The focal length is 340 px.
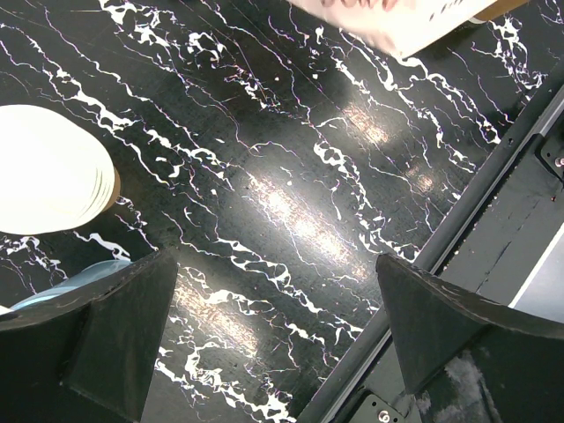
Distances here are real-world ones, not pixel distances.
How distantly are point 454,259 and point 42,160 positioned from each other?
0.477 metres

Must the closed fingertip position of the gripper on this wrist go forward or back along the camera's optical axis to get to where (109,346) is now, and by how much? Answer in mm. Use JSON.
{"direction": "back", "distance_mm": 60}

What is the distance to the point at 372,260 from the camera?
0.445 m

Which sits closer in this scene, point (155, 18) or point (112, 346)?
point (112, 346)

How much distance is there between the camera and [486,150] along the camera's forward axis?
1.589 feet

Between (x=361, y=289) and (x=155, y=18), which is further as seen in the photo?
(x=361, y=289)

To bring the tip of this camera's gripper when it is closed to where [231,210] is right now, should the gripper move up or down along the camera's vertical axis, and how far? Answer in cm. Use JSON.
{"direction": "up", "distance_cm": 2.5}

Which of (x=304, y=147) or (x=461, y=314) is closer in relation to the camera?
(x=461, y=314)

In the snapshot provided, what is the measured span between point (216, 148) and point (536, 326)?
0.365m

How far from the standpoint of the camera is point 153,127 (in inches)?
15.03

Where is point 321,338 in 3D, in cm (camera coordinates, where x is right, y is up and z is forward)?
(4.8, -15.6, 43.0)

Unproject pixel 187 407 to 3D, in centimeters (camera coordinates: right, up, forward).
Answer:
(-11.1, -22.3, 39.4)

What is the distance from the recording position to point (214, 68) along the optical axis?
1.299 ft

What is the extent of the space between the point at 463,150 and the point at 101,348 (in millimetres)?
506

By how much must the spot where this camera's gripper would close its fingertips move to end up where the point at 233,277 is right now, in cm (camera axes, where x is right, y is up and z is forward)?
(-5.7, -5.4, 25.5)

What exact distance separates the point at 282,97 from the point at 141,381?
364mm

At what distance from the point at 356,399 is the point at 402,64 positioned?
443 mm

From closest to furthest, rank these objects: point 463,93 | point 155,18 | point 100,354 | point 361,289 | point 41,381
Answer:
point 41,381, point 100,354, point 155,18, point 361,289, point 463,93

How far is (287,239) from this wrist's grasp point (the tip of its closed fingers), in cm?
27.0

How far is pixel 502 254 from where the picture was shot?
0.487 m

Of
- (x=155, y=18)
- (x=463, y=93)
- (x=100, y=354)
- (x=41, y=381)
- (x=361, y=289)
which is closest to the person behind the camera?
(x=41, y=381)

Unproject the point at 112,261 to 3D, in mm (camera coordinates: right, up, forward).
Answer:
(-186, -51, 372)

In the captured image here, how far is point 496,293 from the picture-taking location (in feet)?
1.589

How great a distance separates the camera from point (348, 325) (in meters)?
0.439

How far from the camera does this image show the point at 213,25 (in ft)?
1.296

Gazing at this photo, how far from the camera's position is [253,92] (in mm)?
407

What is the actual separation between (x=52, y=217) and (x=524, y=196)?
575 mm
